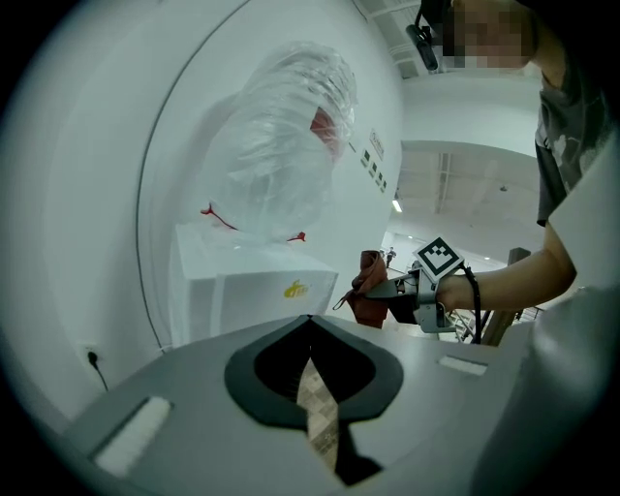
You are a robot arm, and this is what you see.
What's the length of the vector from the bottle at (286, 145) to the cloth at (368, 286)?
11.3in
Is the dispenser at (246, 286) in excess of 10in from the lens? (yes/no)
no
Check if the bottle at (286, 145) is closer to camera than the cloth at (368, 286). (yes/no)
yes
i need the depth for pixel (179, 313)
Depth: 4.4in.
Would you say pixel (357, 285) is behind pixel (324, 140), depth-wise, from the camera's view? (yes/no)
yes
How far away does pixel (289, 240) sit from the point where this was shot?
Depth: 11.7in.
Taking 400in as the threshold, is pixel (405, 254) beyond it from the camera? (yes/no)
no
